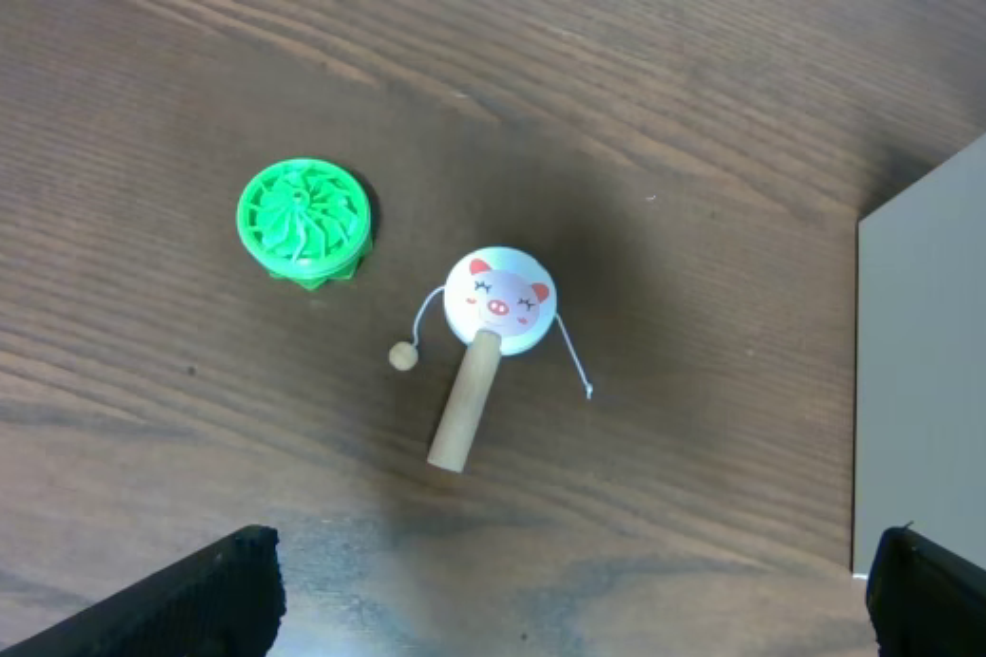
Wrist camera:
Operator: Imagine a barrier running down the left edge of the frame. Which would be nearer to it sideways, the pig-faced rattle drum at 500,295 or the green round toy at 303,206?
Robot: The green round toy
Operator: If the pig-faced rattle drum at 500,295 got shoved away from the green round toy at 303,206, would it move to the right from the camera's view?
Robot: Yes
